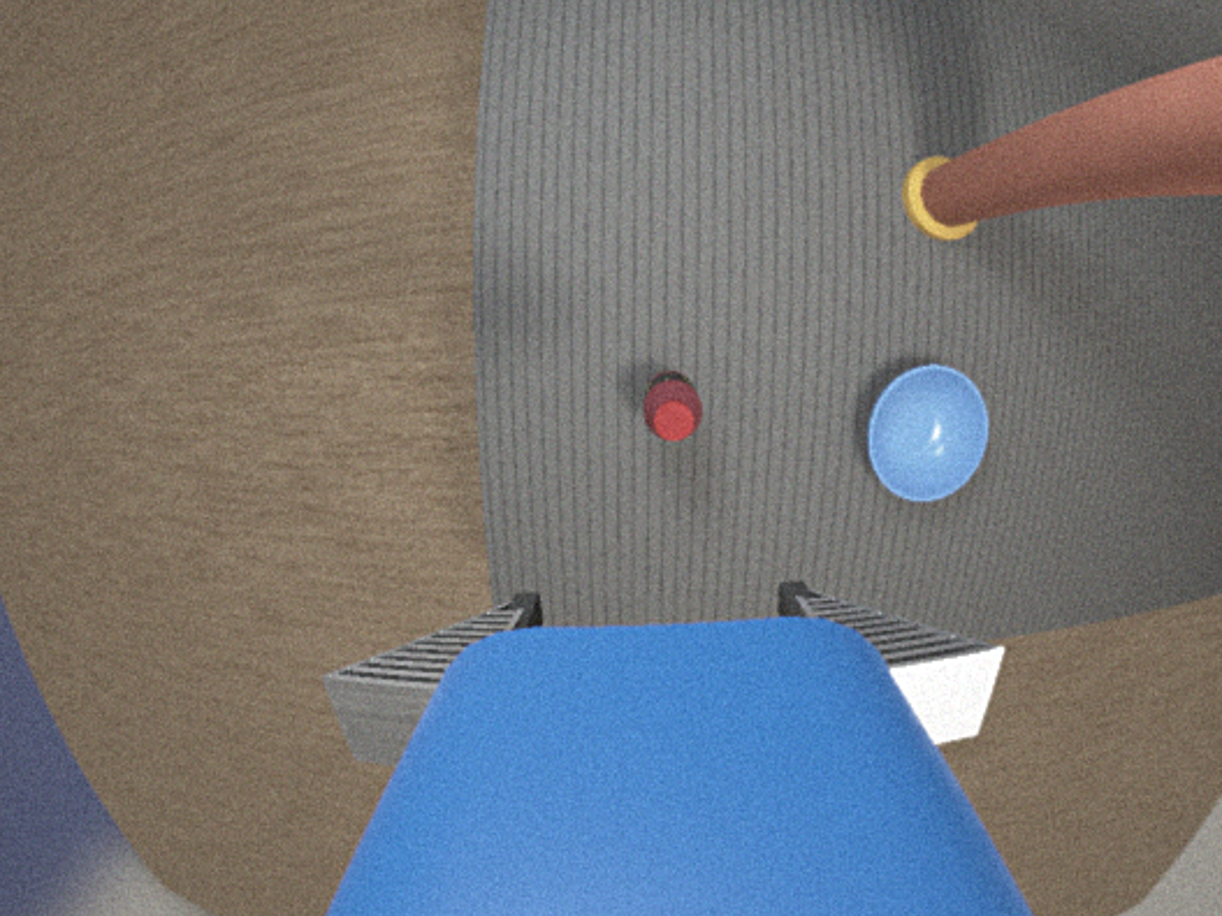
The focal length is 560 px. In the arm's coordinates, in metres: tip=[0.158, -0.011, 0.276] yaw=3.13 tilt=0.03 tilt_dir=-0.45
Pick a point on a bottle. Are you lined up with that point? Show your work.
Bottle: pixel (671, 409)
Where the gripper would land: (660, 414)
Offset right in the image ~ 0.008 m
Offset up in the image ~ 0.003 m
Image right, in the arm's axes = (cos(yaw), sin(yaw)) = (cos(3.13), sin(3.13)) = (-1.000, 0.012)
Image up, in the arm's axes = (-sin(yaw), cos(yaw)) = (-0.012, -1.000)
Move = offset right * image right + offset up * image up = 0.008 * (-1.000, 0.012) + 0.003 * (-0.012, -1.000) = (-0.008, -0.003) m
Goal = tip + move = (0.158, -0.011) + (-0.008, -0.003) = (0.150, -0.014) m
Length of the move = sqrt((-0.008)**2 + (-0.003)**2) = 0.009 m
Lined up (within 0.02 m)? 0.009 < 0.02, so yes
